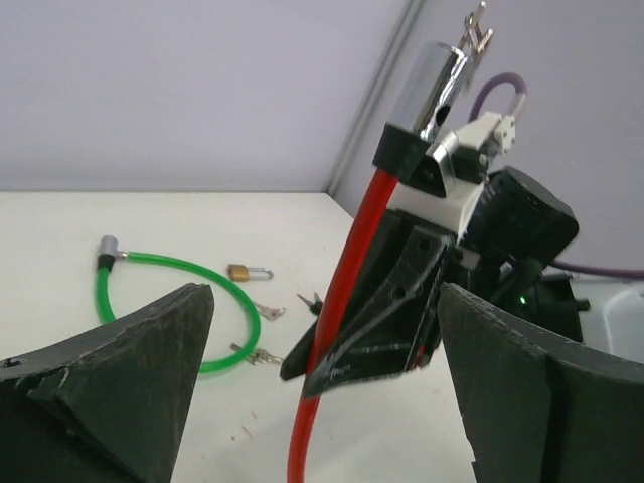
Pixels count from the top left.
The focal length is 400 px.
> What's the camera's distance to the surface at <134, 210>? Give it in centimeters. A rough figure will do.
about 65 centimeters
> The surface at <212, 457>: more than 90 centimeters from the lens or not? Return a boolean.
false
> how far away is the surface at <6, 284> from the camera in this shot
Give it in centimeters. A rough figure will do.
about 45 centimeters
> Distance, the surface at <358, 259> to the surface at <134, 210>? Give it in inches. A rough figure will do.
about 22 inches
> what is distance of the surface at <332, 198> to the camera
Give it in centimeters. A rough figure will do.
about 103 centimeters
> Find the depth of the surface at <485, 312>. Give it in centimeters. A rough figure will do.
about 11 centimeters
